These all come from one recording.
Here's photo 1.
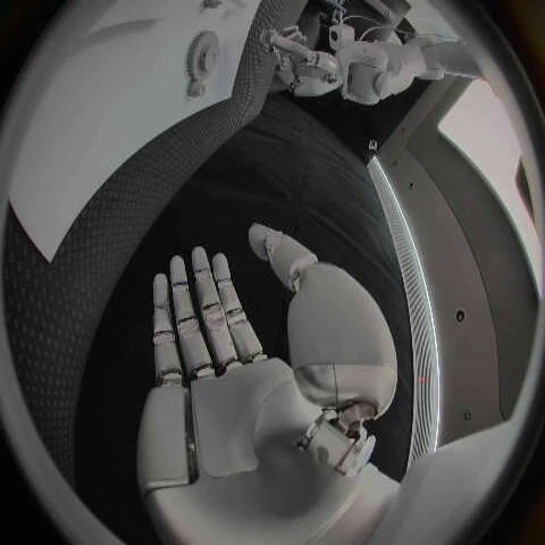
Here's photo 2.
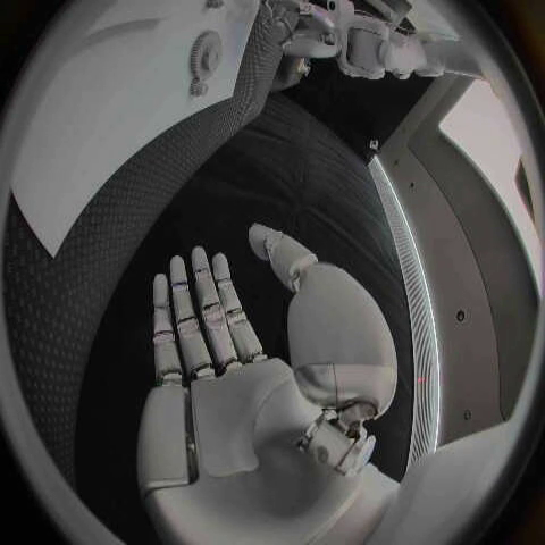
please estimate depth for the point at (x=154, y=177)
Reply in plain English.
Maybe 17.0 cm.
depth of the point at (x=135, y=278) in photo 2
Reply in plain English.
Its depth is about 18.8 cm.
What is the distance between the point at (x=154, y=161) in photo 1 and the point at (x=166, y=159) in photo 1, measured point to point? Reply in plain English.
About 2.7 cm.
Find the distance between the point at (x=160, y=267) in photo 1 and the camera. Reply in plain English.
About 21.7 cm from the camera.
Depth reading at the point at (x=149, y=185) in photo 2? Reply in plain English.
The depth is 16.6 cm.
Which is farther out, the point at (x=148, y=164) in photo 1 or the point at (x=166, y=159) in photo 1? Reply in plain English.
Looks like the point at (x=166, y=159) in photo 1.
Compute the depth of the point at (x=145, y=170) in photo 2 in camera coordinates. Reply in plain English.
Its depth is about 14.5 cm.
